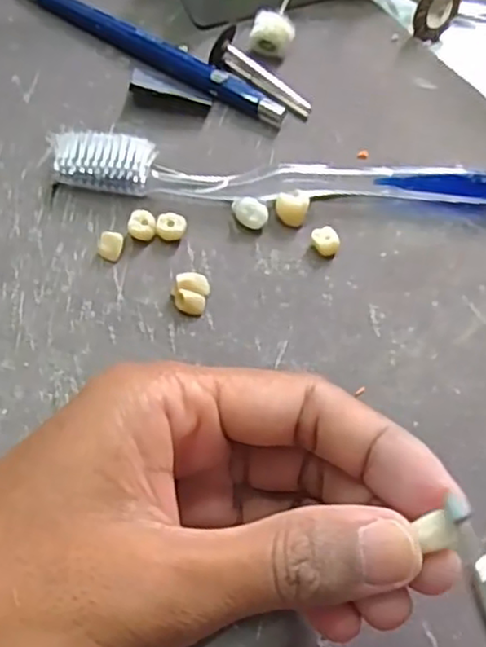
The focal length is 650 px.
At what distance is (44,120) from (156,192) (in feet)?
0.19

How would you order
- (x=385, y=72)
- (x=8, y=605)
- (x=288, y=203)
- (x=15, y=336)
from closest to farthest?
(x=8, y=605) < (x=15, y=336) < (x=288, y=203) < (x=385, y=72)

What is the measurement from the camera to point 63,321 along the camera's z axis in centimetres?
22.0

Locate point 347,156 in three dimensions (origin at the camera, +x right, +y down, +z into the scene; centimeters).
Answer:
(4.0, -6.3, 26.6)

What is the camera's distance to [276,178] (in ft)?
0.81

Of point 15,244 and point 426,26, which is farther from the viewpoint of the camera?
point 426,26

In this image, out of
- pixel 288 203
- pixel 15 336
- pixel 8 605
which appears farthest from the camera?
pixel 288 203

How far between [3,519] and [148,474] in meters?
0.03

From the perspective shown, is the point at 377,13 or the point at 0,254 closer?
the point at 0,254

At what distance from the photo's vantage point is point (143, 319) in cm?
22.2

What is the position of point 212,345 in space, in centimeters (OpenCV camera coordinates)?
(-1.1, 0.8, 22.1)

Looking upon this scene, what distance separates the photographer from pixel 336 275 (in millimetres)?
239

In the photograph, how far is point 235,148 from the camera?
0.27 meters

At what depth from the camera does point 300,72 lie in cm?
28.6

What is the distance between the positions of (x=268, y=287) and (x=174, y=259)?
3.5 centimetres

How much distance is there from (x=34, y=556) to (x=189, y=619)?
0.105 ft

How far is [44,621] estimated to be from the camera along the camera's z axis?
111mm

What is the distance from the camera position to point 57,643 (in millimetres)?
110

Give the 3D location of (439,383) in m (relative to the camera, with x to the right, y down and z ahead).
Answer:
(0.064, 0.021, 0.220)

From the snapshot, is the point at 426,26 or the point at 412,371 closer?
the point at 412,371

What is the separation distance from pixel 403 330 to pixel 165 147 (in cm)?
11.5

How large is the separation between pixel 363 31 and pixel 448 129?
0.210ft

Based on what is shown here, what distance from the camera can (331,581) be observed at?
131 millimetres
